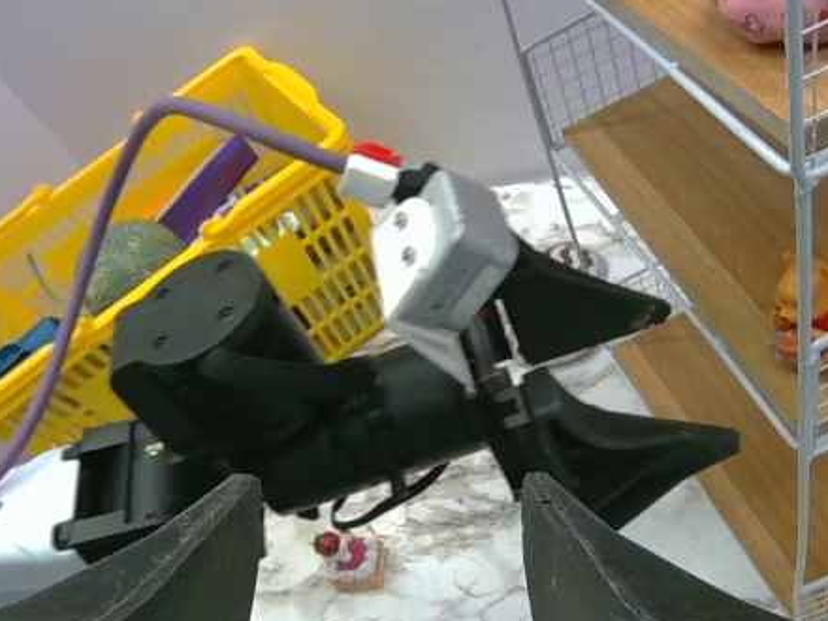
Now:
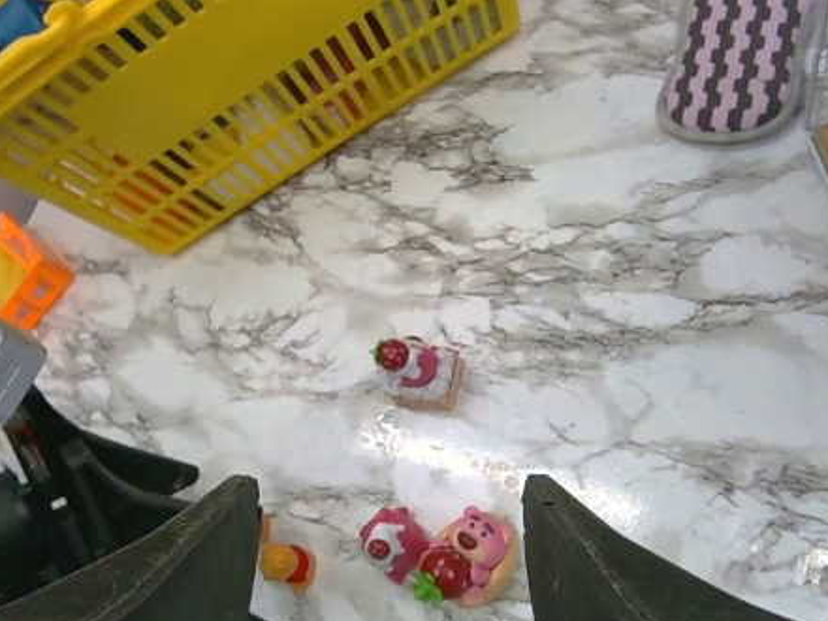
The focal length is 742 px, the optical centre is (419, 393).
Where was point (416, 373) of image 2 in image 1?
[348, 556]
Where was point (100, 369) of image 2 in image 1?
hidden
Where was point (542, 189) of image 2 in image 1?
hidden
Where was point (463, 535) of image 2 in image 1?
out of view
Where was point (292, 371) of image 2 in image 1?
hidden
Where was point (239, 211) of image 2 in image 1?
hidden
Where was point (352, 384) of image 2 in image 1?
[301, 581]
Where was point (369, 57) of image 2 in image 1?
hidden
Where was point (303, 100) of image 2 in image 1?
hidden
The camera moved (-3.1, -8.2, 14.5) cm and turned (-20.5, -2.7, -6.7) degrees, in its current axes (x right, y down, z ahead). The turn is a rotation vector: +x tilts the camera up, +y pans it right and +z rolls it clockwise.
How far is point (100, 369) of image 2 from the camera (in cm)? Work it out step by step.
Match in image 1: hidden, so can't triangulate
Depth by eye: about 67.9 cm
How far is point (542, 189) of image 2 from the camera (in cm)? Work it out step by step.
Match in image 1: hidden, so can't triangulate
Depth by eye: about 56.0 cm
